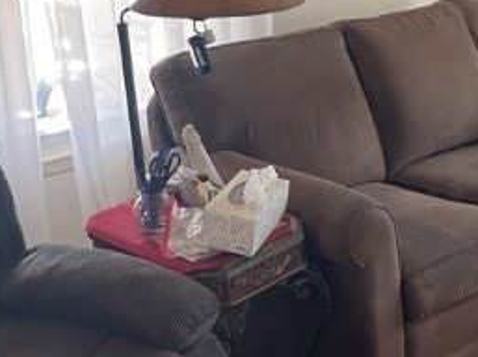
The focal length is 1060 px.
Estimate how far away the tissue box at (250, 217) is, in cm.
234.6
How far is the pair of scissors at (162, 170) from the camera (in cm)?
258.0
